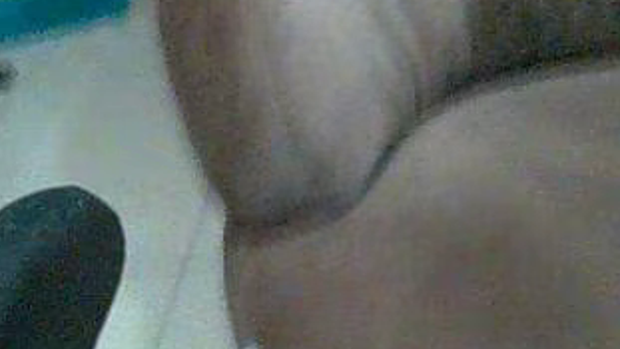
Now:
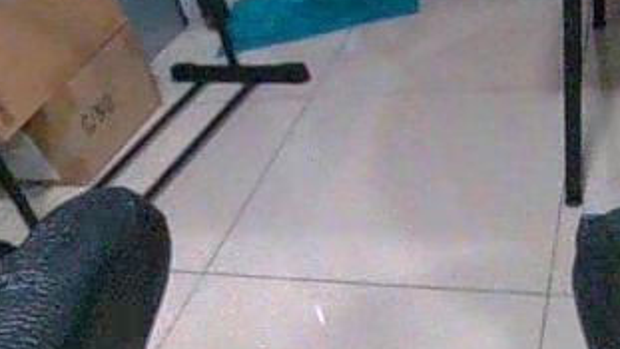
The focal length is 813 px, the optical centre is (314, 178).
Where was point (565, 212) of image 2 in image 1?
hidden
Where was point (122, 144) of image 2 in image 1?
out of view
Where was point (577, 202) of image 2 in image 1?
hidden
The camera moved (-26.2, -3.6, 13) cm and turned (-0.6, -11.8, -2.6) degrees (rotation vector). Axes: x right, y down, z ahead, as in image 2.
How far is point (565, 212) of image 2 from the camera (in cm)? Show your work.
In image 1: hidden, so can't triangulate
Depth by eye ≈ 122.5 cm
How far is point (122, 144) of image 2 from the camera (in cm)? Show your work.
In image 1: out of view, so can't triangulate
Depth by eye ≈ 168.7 cm
